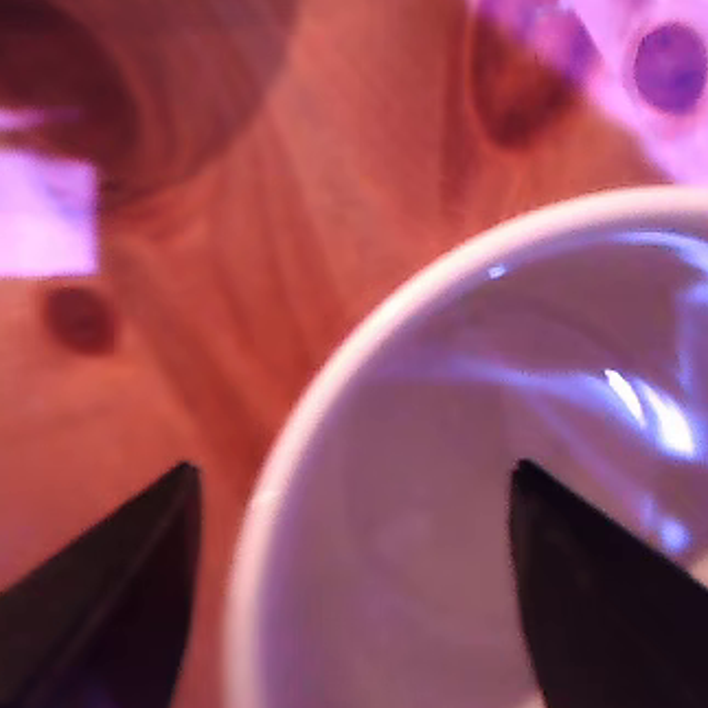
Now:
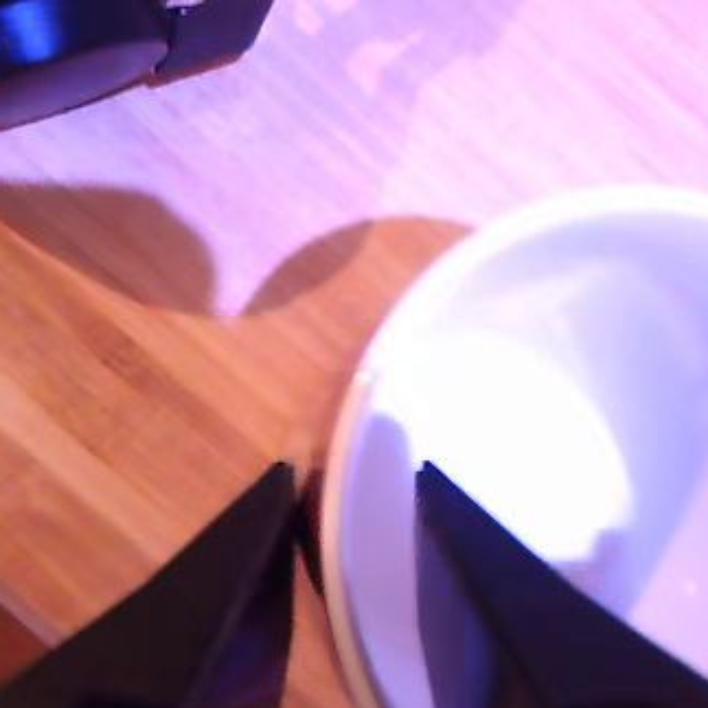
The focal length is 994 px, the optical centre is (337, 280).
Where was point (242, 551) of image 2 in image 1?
on the gripper
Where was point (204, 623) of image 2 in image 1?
on the gripper
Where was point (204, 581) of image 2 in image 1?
on the gripper
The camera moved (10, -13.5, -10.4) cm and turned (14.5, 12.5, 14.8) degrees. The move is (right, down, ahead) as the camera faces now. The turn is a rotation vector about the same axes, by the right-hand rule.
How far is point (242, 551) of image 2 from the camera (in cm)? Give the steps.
Same point in image 1: it moves with the camera, so can't triangulate
Estimated depth: about 10.4 cm
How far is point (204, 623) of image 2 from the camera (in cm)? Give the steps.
Same point in image 1: it moves with the camera, so can't triangulate
Estimated depth: about 8.9 cm
